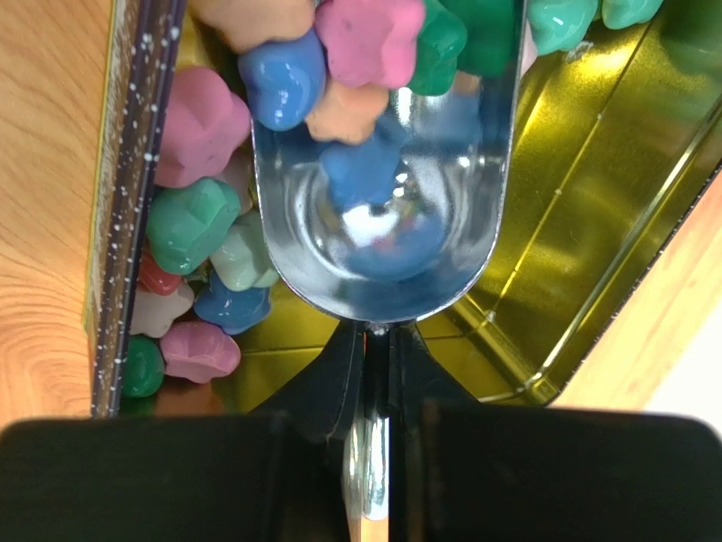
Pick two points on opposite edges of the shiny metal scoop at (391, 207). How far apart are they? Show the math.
Actual span ≈ 5.8 cm
Edges: (266, 237), (506, 181)
Span in pixels = √((506 - 266)² + (237 - 181)²) = 246 px
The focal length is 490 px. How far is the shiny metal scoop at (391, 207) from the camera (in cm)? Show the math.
Depth = focal length · actual span / span in pixels = 490 · 5.8 / 246 = 11.6 cm
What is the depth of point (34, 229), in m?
0.119
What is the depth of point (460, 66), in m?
0.113
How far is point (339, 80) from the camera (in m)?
0.108
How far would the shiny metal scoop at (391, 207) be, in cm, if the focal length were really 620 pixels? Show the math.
Depth = focal length · actual span / span in pixels = 620 · 5.8 / 246 = 14.6 cm
